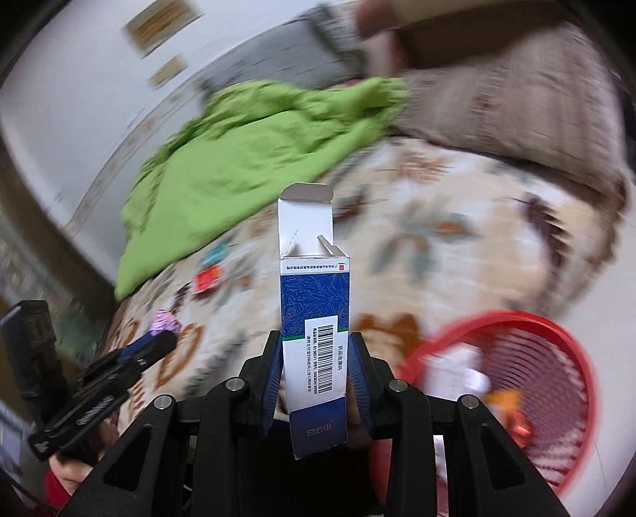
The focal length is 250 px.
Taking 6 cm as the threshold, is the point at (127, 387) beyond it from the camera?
yes
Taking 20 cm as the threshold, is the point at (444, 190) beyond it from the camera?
yes
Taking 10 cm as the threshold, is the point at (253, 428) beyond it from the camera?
no
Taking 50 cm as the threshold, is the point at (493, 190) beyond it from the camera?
no
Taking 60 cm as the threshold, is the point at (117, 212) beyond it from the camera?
yes
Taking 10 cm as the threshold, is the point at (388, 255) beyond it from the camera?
yes
